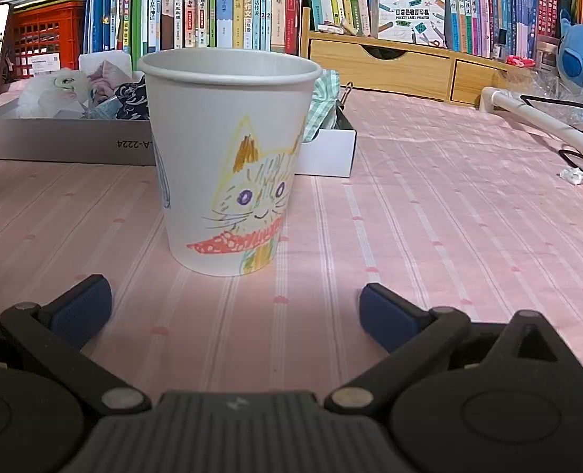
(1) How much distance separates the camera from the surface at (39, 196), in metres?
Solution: 0.207 m.
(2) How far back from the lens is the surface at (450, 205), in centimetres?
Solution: 25.3 cm.
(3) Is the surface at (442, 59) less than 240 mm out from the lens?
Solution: No.
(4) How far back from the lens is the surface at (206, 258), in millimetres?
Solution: 166 mm.
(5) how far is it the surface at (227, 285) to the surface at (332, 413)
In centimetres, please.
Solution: 11.4 cm.
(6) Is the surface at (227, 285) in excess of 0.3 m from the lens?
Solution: No.
